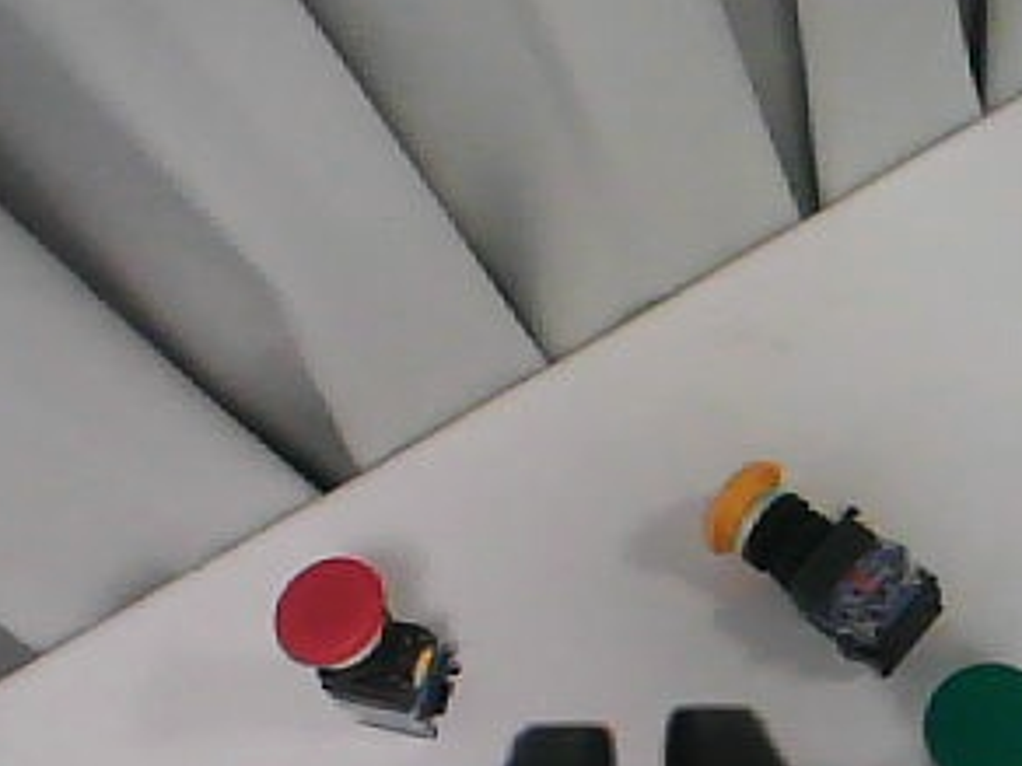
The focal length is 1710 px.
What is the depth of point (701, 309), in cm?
68.1
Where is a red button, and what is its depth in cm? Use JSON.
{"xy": [330, 606], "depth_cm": 56.4}
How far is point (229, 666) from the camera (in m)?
0.653
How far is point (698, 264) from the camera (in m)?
0.682
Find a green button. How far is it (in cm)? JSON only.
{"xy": [992, 729], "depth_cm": 48.1}
